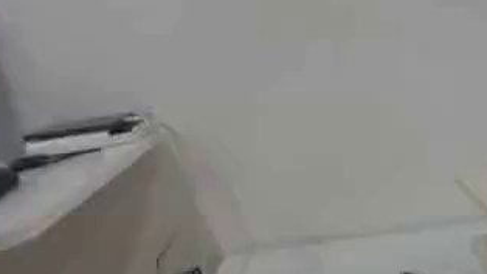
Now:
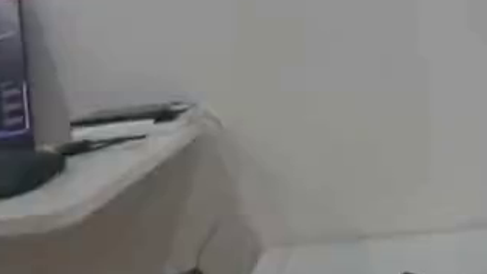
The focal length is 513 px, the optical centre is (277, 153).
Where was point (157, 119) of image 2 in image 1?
[112, 132]
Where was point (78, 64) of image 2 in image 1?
[30, 76]
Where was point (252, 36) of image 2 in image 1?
[205, 45]
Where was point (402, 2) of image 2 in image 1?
[351, 10]
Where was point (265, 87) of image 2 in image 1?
[221, 95]
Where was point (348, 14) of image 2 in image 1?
[299, 23]
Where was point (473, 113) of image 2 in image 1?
[422, 116]
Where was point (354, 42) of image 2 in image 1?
[306, 50]
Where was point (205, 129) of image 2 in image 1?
[161, 138]
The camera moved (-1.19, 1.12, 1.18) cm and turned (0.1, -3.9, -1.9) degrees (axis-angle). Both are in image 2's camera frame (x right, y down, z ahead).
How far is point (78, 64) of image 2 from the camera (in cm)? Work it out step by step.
Same point in image 1: (30, 76)
Lens distortion: small
Without the rotation = (30, 76) rotated by (-0.1, 3.9, 1.9) degrees = (74, 72)
Shift in y = 72 - 64 = 8 px, too small to triangulate
Estimated depth ≈ 77.8 cm
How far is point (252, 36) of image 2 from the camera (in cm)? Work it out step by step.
Same point in image 1: (205, 45)
Lens distortion: small
Without the rotation = (205, 45) rotated by (-0.1, 3.9, 1.9) degrees = (244, 45)
Shift in y = 45 - 36 = 9 px, too small to triangulate
Estimated depth ≈ 71.0 cm
